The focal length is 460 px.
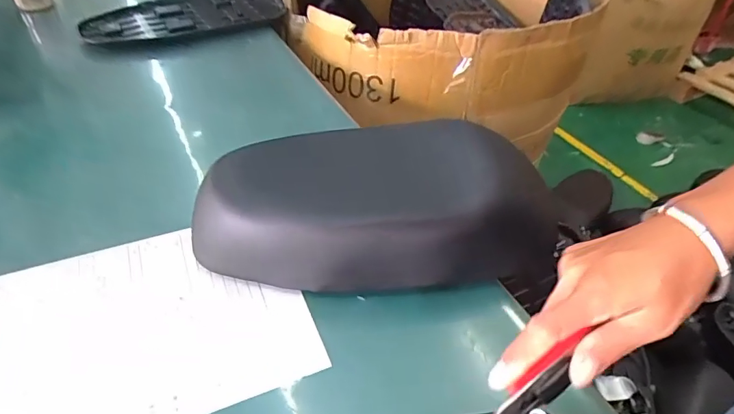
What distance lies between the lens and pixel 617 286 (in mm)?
258

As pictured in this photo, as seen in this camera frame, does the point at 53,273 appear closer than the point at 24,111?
Yes

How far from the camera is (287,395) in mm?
377

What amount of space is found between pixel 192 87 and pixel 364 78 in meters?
0.299

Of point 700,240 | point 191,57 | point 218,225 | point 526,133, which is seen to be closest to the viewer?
point 700,240

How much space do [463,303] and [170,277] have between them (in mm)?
293

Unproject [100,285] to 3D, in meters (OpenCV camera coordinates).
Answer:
(-0.259, 0.076, 0.448)

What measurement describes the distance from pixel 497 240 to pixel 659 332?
0.191m

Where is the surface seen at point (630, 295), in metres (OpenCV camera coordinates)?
(0.147, 0.049, 0.256)

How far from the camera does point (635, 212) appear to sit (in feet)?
5.383

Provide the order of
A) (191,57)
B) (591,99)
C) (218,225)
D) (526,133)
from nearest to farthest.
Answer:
(218,225) → (191,57) → (526,133) → (591,99)

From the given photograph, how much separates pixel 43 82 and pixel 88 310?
3.103 ft

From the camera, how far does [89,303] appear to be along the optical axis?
431mm

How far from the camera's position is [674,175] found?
1.944 m

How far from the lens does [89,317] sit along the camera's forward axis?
42.2cm

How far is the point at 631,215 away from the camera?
1635mm

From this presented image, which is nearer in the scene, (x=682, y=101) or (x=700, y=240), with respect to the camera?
(x=700, y=240)

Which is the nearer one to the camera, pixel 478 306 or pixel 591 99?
pixel 478 306

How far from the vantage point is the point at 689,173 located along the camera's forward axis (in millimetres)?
1947

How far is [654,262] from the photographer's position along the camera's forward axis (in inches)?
10.14

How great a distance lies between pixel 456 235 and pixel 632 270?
18.1 cm

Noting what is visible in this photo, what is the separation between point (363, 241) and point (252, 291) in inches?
4.78

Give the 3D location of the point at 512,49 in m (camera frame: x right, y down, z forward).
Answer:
(0.256, -0.278, 0.807)
